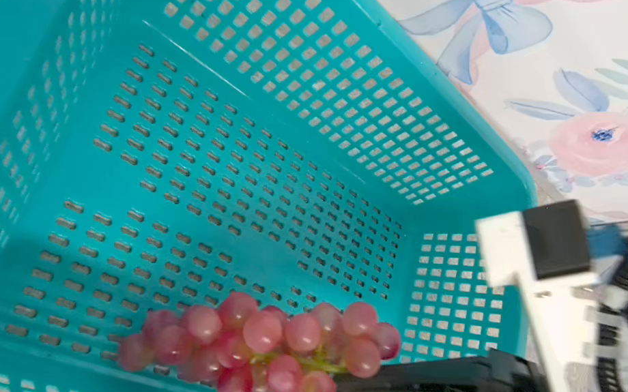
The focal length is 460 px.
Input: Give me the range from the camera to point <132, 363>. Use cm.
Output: I'd say 23.7 cm.
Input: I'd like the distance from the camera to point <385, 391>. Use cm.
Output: Somewhere near 22.1 cm.
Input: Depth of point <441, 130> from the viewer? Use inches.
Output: 12.9 in.
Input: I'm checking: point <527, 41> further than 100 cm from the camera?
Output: nope
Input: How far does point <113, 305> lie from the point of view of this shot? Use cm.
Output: About 25.4 cm from the camera.
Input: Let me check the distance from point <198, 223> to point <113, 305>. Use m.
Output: ~0.065 m
